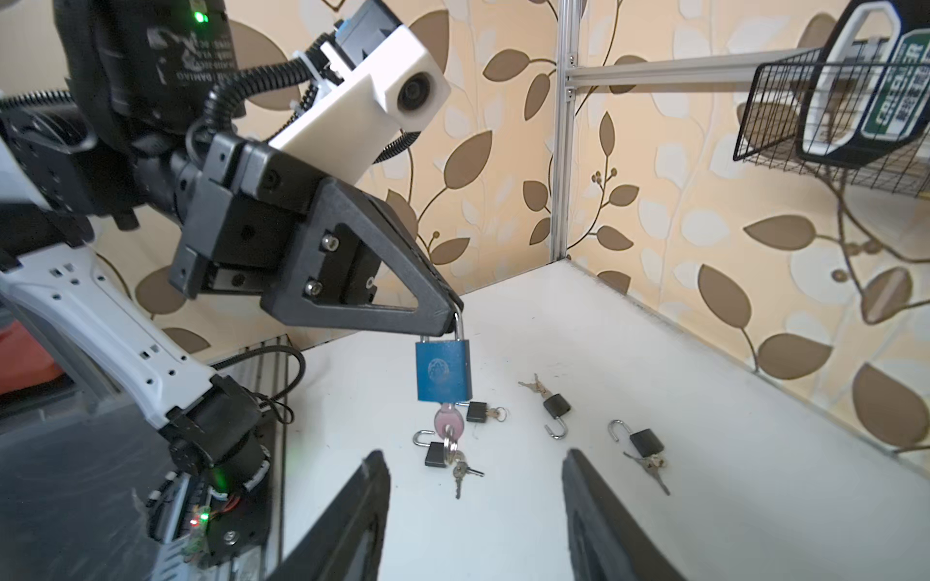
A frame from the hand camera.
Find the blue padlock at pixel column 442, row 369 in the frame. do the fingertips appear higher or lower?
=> The fingertips are lower in the frame.
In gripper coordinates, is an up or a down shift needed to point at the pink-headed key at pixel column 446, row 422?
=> Shift down.
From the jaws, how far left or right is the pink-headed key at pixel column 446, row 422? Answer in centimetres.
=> Maybe 1.2 cm left.
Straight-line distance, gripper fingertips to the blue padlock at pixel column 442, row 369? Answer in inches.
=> 2.0 in.
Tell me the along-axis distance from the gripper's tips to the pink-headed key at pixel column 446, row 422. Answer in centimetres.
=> 4.0 cm in the pointing direction.
